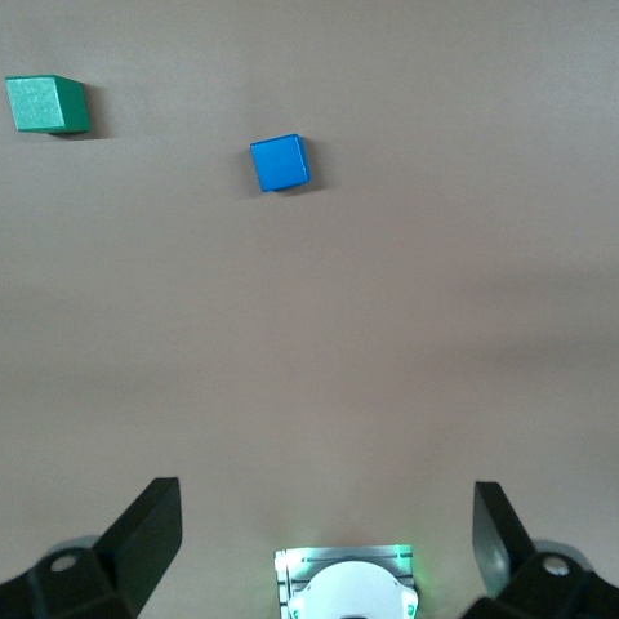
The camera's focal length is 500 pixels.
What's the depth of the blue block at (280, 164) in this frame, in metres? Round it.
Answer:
It's roughly 0.51 m from the lens.
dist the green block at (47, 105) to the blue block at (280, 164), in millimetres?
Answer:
About 231 mm, straight-line.
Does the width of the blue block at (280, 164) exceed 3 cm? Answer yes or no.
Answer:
Yes
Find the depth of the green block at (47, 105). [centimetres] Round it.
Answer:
The depth is 48 cm.
